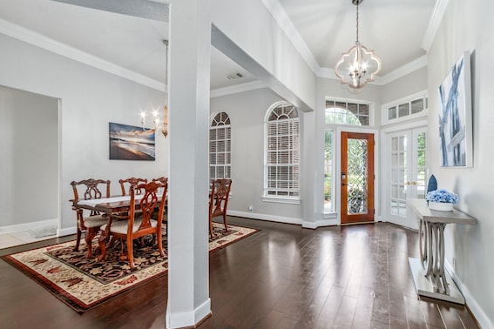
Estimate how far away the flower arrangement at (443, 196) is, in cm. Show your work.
Opposite edges: (426, 194), (457, 198)
True size ~ 31.3 cm
Size in the image = sqrt((457 - 426)**2 + (198 - 194)**2) = 31 px
Focal length ~ 230 px
Depth = focal length * true size / size in the image = 230 * 31.3 / 31 = 232.2 cm
